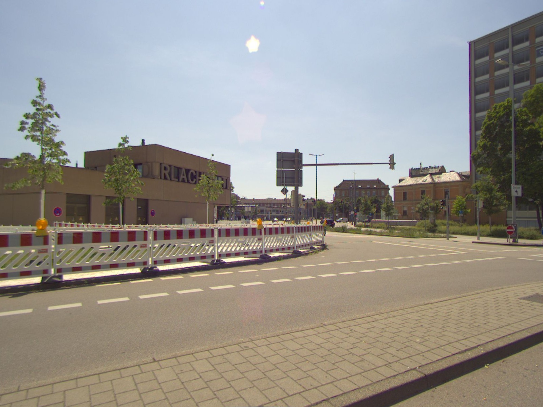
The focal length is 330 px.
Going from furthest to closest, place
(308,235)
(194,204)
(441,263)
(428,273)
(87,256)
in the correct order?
(194,204) > (308,235) > (87,256) > (441,263) > (428,273)

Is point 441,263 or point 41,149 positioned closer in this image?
point 441,263

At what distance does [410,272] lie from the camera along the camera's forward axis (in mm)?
8212

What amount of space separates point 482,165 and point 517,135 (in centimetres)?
782

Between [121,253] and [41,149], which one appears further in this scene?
[121,253]

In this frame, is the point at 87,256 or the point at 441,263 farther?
the point at 87,256

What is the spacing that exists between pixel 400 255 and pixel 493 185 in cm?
3920

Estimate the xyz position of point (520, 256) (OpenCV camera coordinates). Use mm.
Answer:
(8774, 1797, 11993)

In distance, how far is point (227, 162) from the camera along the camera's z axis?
40.4m

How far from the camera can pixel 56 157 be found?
11.1 metres

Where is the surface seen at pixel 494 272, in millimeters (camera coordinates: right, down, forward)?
(5504, 1631, 8398)

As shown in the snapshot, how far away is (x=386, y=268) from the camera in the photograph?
907 centimetres

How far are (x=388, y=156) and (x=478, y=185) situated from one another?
2047 centimetres

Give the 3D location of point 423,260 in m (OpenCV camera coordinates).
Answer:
(4.76, 1.74, 10.63)

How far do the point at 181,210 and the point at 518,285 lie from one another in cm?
2909

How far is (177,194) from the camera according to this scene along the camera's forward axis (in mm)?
31678

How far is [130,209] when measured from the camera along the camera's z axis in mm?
26217

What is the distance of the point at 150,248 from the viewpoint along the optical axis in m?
15.7

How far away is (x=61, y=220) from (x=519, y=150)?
4627cm

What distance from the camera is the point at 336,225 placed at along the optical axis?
44527mm

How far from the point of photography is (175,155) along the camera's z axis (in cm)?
3139

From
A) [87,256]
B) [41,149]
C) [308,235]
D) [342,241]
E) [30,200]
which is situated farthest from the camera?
[30,200]

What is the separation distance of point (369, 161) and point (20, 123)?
70.4 ft
